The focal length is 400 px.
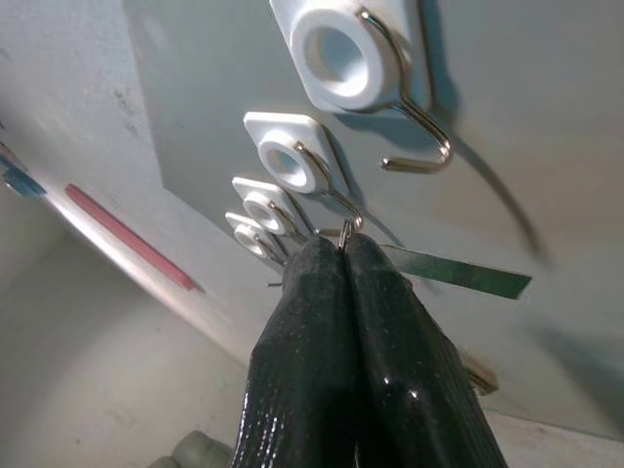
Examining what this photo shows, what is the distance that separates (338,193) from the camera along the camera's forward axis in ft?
0.618

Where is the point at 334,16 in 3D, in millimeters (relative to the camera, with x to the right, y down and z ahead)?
(6, -57, 104)

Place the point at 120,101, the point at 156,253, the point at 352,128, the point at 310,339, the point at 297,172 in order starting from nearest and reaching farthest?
the point at 310,339
the point at 352,128
the point at 297,172
the point at 120,101
the point at 156,253

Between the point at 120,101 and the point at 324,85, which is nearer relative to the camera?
the point at 324,85

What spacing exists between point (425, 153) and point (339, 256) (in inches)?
2.57

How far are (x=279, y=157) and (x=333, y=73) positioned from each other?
68 millimetres

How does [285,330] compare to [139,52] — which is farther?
[139,52]

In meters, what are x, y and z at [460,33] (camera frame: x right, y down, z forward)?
(0.037, -0.049, 0.097)

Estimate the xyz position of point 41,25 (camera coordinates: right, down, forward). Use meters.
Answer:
(-0.215, -0.162, 0.312)

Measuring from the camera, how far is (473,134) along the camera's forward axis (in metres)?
0.115

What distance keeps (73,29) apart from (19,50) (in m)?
0.184

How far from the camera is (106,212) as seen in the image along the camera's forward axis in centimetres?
88.9

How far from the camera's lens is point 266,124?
175 millimetres

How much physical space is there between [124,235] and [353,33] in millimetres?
900

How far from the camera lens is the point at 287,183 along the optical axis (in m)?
0.194

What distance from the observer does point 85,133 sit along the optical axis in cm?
47.1

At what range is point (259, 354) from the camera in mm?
61

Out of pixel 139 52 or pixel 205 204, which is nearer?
pixel 139 52

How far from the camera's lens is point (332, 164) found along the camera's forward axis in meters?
0.172

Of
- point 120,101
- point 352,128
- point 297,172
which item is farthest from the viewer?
point 120,101

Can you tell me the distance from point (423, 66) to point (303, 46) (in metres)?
0.036

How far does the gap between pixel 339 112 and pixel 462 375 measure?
0.103m

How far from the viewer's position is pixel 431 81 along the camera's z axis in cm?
11.0
